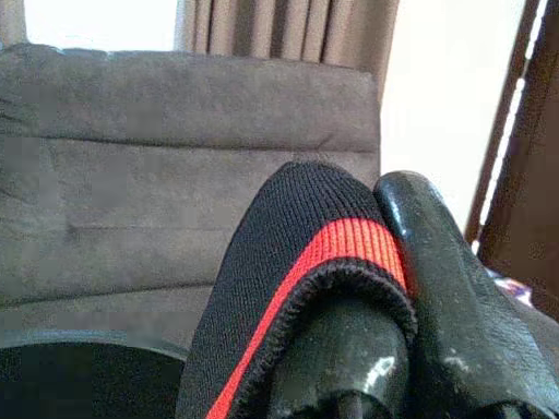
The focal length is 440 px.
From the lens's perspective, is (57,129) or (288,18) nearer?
(57,129)

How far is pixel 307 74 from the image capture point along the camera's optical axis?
1.068 m

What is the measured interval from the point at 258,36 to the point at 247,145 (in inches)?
14.94

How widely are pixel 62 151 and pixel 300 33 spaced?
0.705 metres

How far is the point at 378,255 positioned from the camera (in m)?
0.063

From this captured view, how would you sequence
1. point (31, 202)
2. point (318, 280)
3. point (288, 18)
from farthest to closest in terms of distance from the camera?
point (288, 18), point (31, 202), point (318, 280)

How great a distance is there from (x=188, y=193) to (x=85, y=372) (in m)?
0.594

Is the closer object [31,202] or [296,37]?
[31,202]

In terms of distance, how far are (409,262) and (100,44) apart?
1276 mm

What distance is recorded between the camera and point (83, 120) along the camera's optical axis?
2.909 feet

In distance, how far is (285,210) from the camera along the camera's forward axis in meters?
0.080

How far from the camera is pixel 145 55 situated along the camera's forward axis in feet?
3.149

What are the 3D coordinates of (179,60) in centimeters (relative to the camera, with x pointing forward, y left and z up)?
(97.4, 22.2, 33.4)

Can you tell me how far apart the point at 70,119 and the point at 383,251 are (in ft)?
3.088

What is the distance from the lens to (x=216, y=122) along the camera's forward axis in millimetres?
972

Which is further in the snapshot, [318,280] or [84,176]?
[84,176]

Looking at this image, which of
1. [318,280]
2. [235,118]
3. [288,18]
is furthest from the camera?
[288,18]

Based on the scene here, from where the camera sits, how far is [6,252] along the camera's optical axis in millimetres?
826

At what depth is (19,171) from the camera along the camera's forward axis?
0.848 m

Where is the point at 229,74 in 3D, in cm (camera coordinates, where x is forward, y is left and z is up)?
(99.5, 11.3, 30.9)

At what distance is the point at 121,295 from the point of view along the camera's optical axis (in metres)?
0.885

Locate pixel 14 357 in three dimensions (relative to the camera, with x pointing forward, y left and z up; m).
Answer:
(0.331, 0.190, -0.106)

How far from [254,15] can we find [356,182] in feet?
3.987
